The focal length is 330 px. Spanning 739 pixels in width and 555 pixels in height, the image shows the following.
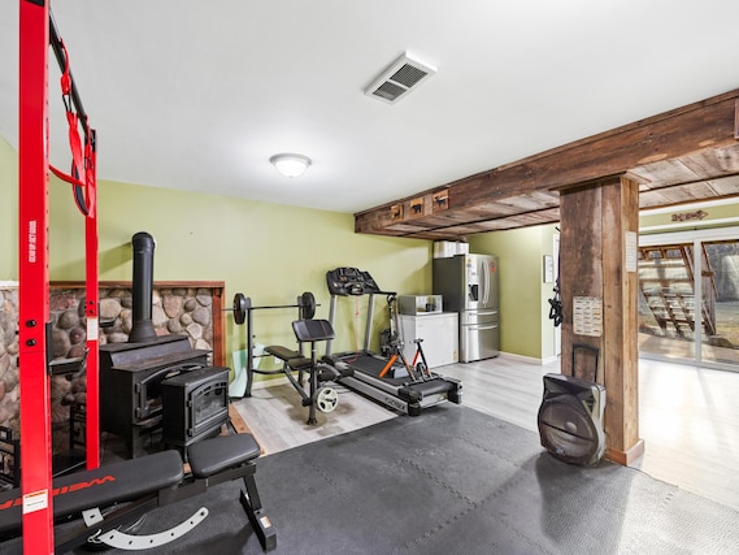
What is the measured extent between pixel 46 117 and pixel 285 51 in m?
1.08

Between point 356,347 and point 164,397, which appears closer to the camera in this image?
point 164,397

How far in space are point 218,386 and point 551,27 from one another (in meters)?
3.31

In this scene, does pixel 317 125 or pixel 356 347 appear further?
pixel 356 347

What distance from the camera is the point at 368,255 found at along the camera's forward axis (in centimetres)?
562

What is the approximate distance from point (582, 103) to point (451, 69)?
0.98m

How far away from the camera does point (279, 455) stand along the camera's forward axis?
275 cm

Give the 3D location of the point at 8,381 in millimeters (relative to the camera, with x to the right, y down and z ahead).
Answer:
(-2601, 747, 2239)

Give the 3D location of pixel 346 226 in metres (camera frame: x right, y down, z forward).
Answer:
(-0.40, -0.82, 5.34)

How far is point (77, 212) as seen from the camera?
3.37m

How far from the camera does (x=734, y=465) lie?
2.72m

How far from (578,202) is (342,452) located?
293 cm

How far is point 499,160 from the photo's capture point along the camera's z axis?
10.4ft

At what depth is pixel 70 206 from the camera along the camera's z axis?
329 cm

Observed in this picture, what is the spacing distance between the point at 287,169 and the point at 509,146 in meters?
1.93

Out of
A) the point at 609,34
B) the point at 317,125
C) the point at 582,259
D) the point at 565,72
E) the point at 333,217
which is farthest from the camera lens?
the point at 333,217

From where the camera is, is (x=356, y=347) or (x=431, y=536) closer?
(x=431, y=536)

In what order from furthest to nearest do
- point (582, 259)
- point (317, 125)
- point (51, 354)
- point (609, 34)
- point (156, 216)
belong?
1. point (156, 216)
2. point (582, 259)
3. point (317, 125)
4. point (609, 34)
5. point (51, 354)

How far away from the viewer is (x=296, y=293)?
485cm

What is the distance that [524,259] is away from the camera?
6.08 m

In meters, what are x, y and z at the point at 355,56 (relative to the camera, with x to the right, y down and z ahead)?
(-0.08, -1.12, 1.67)

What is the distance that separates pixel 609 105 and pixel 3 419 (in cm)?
458

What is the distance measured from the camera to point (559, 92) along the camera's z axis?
6.73ft
